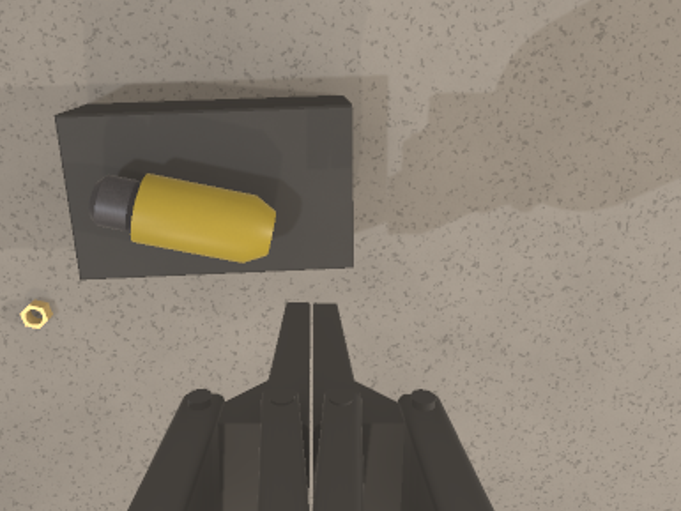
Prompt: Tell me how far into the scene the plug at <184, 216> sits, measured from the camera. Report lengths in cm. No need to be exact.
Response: 16 centimeters

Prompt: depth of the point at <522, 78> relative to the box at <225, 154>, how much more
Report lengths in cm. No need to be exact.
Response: 3 centimeters

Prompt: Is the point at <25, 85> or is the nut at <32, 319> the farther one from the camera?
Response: the nut at <32, 319>

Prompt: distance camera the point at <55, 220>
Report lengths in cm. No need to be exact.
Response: 21 centimeters

